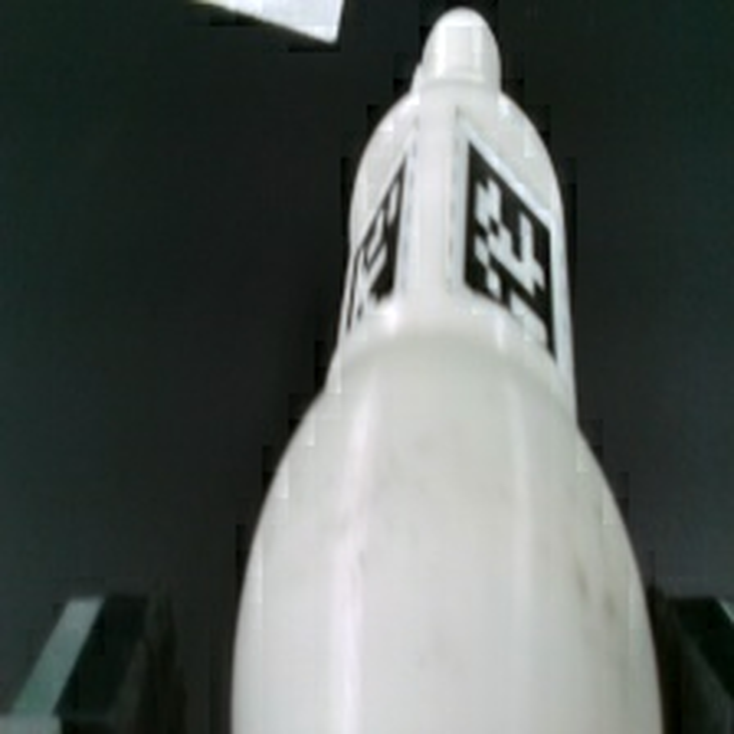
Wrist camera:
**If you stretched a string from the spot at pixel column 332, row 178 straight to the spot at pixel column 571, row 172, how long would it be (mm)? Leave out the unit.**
69

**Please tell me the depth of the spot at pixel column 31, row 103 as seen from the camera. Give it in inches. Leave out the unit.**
5.9

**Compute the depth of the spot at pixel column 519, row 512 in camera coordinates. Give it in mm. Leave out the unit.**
59

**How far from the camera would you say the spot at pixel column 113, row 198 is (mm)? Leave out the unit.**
140

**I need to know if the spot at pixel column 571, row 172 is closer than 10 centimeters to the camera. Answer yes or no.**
No

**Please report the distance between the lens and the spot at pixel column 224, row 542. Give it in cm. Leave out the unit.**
11.5

